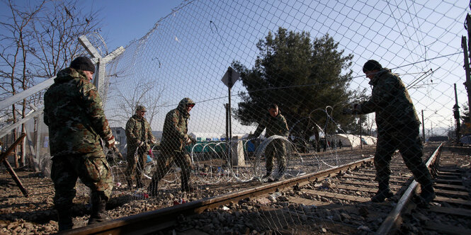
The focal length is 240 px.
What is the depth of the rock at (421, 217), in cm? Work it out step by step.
Edges: (414, 213), (427, 221)
Actual span ≈ 15.7 cm
Span in the image = √((427 − 414)² + (221 − 213)²) = 15 px
Distance from the camera = focal length × actual span / span in the image = 240 × 15.7 / 15 = 251.2 cm
